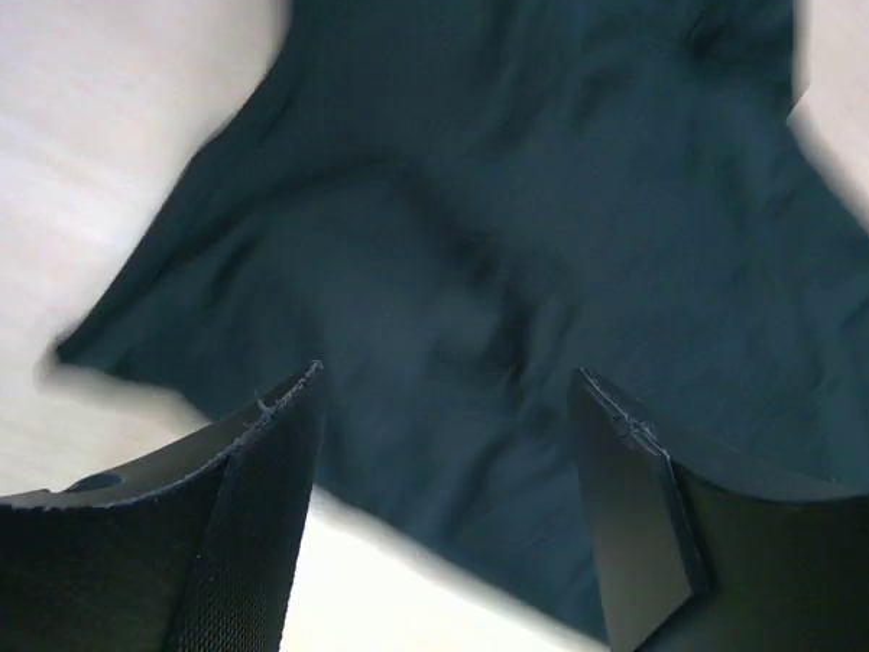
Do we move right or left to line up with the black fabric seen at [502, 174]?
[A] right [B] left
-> [A] right
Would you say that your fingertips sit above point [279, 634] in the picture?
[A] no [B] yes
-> [B] yes
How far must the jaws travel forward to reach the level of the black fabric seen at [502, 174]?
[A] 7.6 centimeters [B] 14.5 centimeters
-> [B] 14.5 centimeters
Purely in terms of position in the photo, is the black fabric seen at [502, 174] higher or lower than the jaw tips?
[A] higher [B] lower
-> [A] higher
